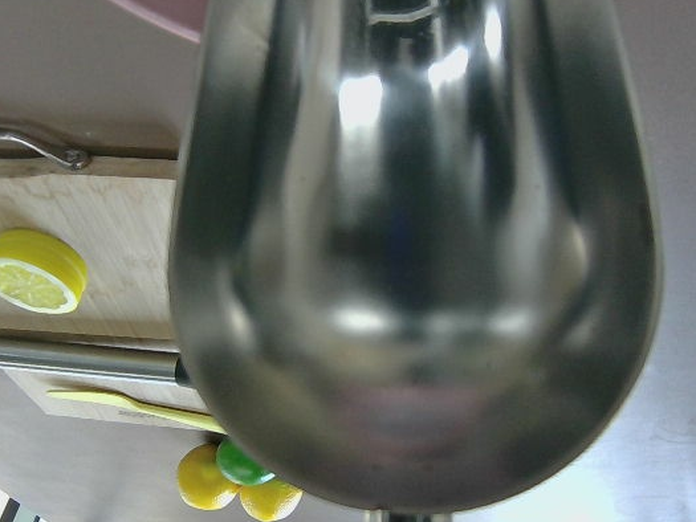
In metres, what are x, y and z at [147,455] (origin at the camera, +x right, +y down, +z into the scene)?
(-0.230, 0.224, 0.700)

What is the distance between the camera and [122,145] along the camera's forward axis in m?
0.331

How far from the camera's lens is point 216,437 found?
0.630m

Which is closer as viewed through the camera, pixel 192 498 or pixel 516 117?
pixel 516 117

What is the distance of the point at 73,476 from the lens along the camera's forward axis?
80.1 centimetres

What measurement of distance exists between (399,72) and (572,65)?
32 millimetres

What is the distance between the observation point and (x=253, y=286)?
11.1 cm

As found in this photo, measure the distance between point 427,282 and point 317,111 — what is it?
0.120 feet

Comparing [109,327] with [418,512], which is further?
[109,327]

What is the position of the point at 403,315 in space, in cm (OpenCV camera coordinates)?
(0.9, 0.9, 10.1)

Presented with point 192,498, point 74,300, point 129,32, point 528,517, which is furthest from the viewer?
point 528,517

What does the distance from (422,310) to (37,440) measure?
0.745 m

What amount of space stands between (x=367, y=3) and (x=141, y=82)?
0.702 feet

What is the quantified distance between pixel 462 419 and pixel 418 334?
0.056 ft

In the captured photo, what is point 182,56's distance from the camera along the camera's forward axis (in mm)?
283

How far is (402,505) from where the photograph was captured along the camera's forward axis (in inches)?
4.43

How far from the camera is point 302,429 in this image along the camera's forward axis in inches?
4.39

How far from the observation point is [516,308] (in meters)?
0.103

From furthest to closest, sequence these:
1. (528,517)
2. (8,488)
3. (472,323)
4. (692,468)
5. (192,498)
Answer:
1. (8,488)
2. (528,517)
3. (192,498)
4. (692,468)
5. (472,323)

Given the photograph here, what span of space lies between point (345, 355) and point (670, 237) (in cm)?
28.8

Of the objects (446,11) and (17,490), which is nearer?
(446,11)

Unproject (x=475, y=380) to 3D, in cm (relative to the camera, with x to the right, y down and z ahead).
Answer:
(2.1, 2.0, 10.3)

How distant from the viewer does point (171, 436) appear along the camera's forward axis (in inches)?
25.45
